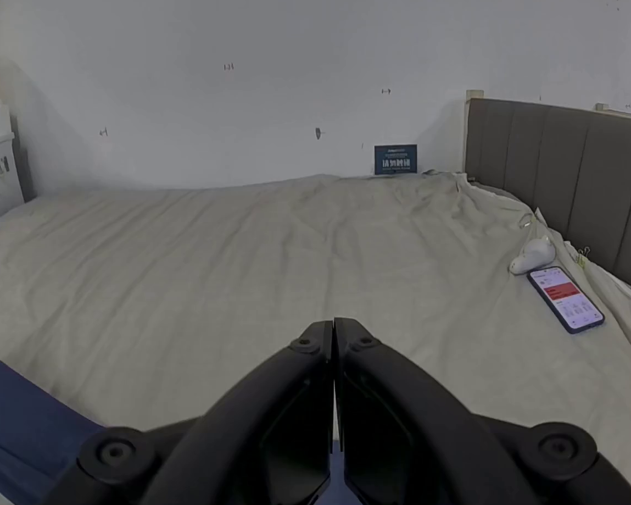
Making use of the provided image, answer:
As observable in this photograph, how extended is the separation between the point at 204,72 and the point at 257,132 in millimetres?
327

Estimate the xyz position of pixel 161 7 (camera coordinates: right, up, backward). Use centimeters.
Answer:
(-65.8, 93.4, -88.7)

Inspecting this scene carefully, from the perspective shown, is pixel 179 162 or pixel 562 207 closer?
pixel 562 207

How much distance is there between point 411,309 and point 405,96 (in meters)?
0.92

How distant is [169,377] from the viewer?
1.280ft

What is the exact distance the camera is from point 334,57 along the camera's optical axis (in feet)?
3.27

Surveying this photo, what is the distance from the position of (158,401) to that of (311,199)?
73.3 cm

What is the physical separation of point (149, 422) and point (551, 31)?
1779mm

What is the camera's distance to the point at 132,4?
0.87 m

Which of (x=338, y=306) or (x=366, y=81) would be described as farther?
(x=366, y=81)

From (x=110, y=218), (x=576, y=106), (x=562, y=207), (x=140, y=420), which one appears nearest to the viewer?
(x=140, y=420)

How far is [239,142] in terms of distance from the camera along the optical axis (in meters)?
1.16

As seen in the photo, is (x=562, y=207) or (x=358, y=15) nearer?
(x=562, y=207)

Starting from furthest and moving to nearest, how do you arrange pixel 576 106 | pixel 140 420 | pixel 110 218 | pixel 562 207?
pixel 576 106, pixel 110 218, pixel 562 207, pixel 140 420

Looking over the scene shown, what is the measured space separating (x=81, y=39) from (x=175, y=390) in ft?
4.97

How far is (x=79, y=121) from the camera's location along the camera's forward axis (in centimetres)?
111.2

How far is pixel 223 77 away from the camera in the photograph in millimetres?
1037

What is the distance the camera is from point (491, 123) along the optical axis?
827mm

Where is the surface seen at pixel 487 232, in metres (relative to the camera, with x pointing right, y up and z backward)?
(0.392, 0.033, -0.645)

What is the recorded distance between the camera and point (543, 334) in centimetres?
37.8

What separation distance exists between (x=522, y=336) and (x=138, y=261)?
0.76m

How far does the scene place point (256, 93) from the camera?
1.07 meters

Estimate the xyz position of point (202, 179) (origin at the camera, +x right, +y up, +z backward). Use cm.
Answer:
(-47.6, 29.0, -123.4)
